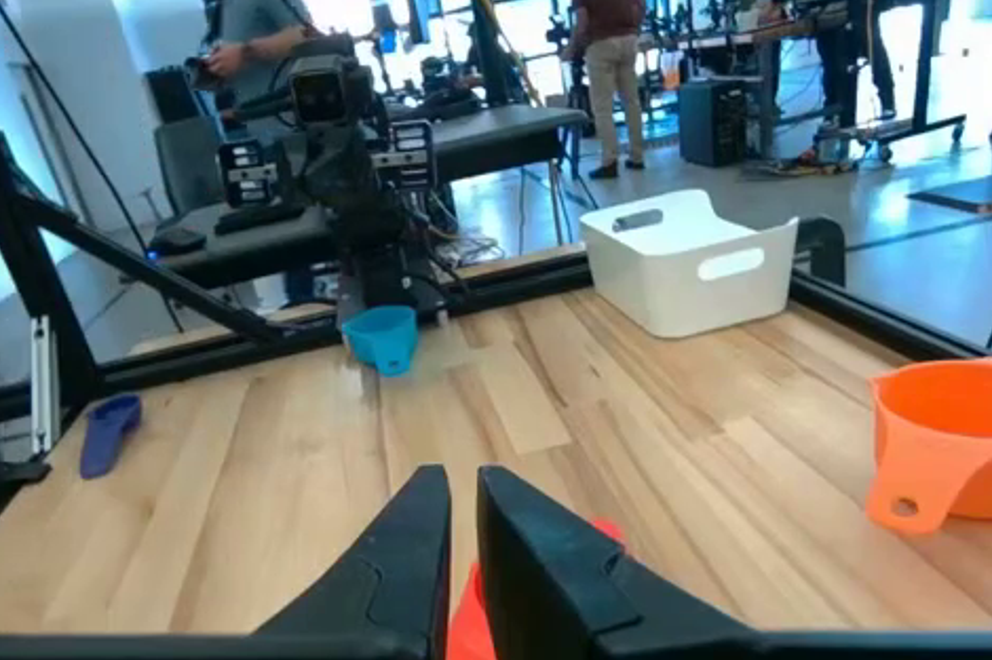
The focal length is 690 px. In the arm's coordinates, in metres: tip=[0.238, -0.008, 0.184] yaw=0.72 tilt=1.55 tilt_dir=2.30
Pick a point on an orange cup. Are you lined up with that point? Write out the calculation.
Orange cup: pixel (980, 420)
Where the gripper would land if it went straight down: below the image
Gap right in the image ~ 0.278 m
Gap up in the image ~ 0.240 m
Image right, in the arm's axes = (cos(yaw), sin(yaw)) = (cos(0.72), sin(0.72)) = (0.752, 0.659)
Image up, in the arm's axes = (-sin(yaw), cos(yaw)) = (-0.659, 0.752)
Move = gap right * image right + gap up * image up = 0.278 * (0.752, 0.659) + 0.240 * (-0.659, 0.752) = (0.051, 0.364) m
Goal = tip + move = (0.238, -0.008) + (0.051, 0.364) = (0.289, 0.356) m
Distance to move = sqrt(0.051**2 + 0.364**2) = 0.368 m
Lined up (within 0.02 m)? 0.368 >= 0.02, so no
